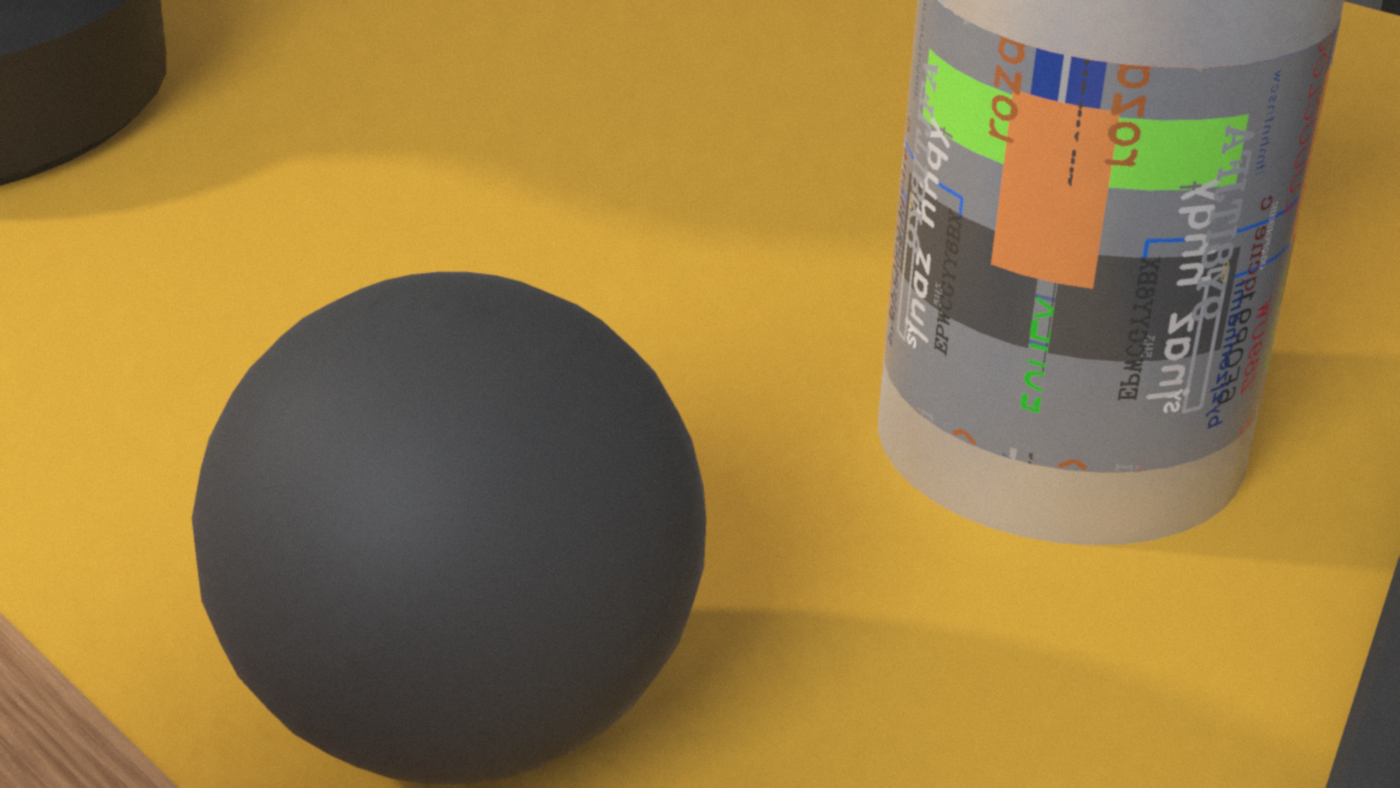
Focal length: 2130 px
camera range to point x=1368, y=490 (centimetres): 38.0
range to the ball at x=449, y=528 (centimetres): 26.5
point x=1061, y=301 vs point x=256, y=477 nearer: point x=256, y=477
point x=1349, y=571 ↔ the ball at x=449, y=528 distance (centimetres): 17.0
depth to point x=1152, y=339 (centimetres): 34.1
distance from camera to point x=828, y=569 (centimetres): 35.4
dist point x=1368, y=490 to point x=875, y=609 (centimetres): 9.9
